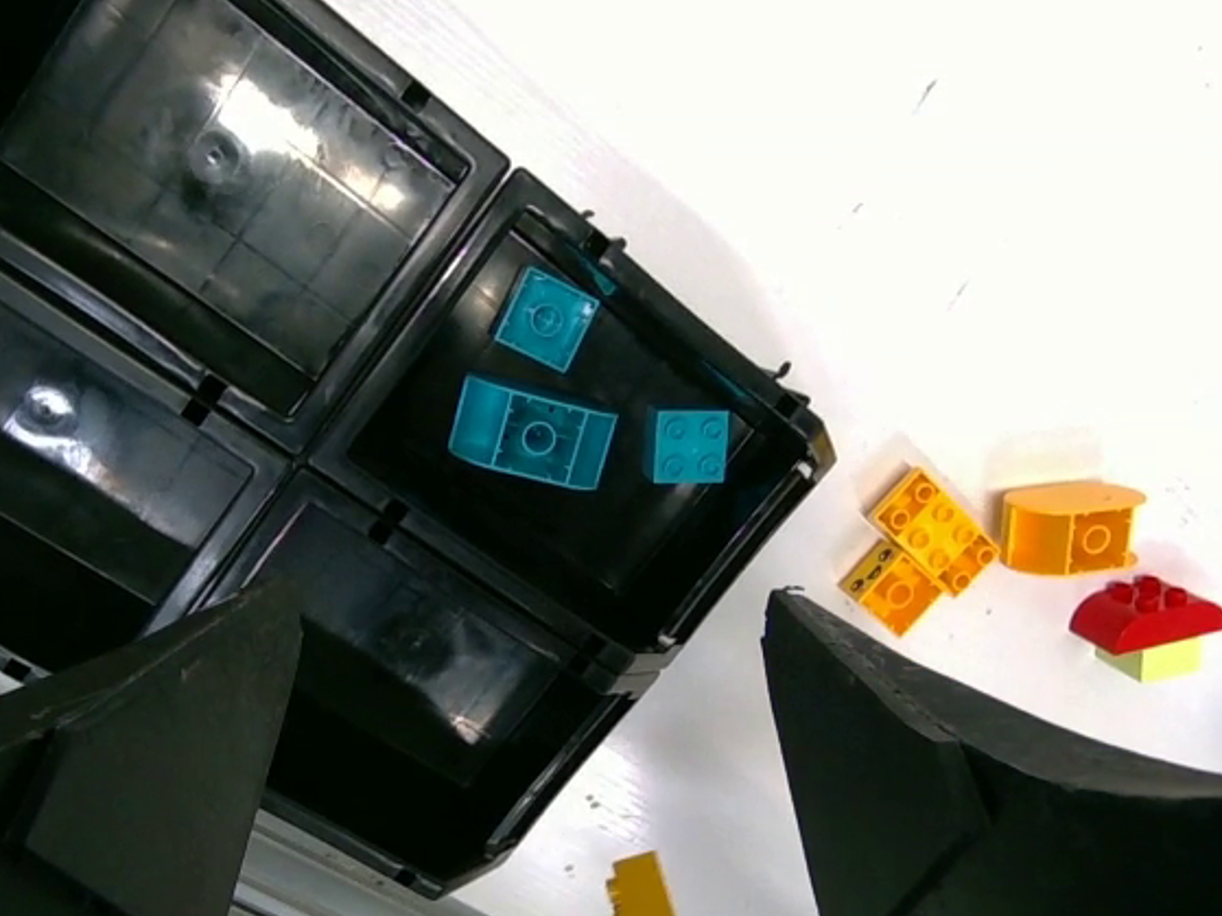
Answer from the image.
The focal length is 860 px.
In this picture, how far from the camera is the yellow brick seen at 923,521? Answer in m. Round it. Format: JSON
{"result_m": 0.40}

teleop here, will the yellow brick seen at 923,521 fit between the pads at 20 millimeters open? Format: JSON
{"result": false}

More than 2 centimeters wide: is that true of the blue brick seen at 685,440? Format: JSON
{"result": true}

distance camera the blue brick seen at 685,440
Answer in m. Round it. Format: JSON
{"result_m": 0.36}

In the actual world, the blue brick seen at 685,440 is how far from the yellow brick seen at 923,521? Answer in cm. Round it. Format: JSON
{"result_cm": 12}

